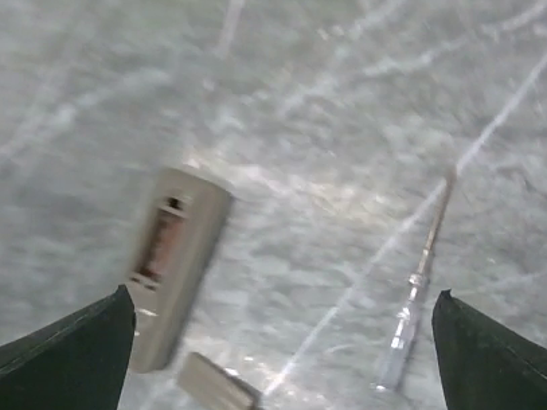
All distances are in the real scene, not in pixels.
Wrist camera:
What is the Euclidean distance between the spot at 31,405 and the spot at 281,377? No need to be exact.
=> 0.24 m
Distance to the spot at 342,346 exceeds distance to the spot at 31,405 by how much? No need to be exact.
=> 0.22 m
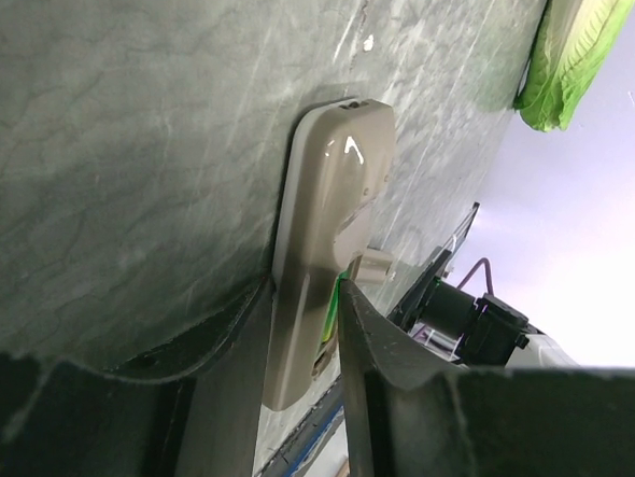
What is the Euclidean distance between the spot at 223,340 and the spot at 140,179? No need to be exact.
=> 0.04 m
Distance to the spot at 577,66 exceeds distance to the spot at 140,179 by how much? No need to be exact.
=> 0.39 m
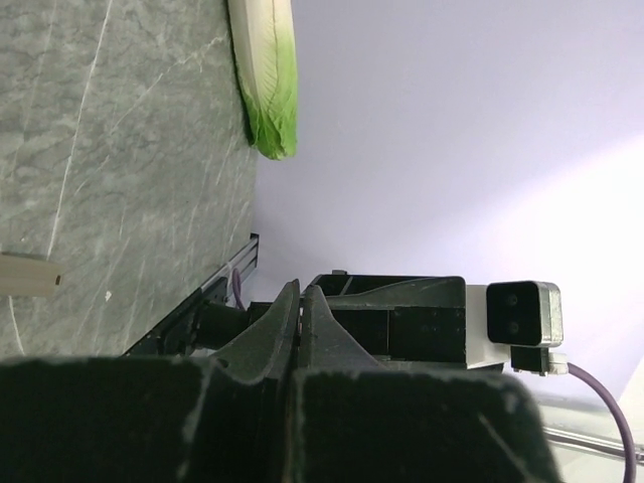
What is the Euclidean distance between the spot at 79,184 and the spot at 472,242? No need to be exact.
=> 0.65 m
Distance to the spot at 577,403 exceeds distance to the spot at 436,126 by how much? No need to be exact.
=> 0.13 m
